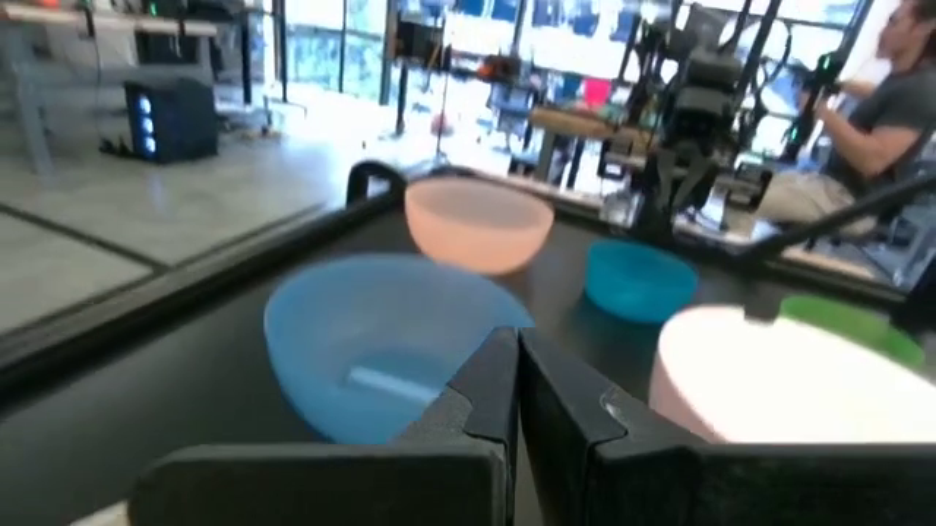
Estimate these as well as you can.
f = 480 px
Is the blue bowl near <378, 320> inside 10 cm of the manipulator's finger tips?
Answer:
No.
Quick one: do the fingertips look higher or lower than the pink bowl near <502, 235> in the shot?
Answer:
Lower.
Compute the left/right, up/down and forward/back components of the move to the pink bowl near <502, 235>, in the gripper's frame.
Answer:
Right by 1.8 cm; down by 7.8 cm; forward by 36.3 cm.
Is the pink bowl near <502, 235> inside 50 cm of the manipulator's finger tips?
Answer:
Yes.
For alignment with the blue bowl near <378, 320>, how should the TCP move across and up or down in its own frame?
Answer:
Left by 8.5 cm; down by 11.2 cm.
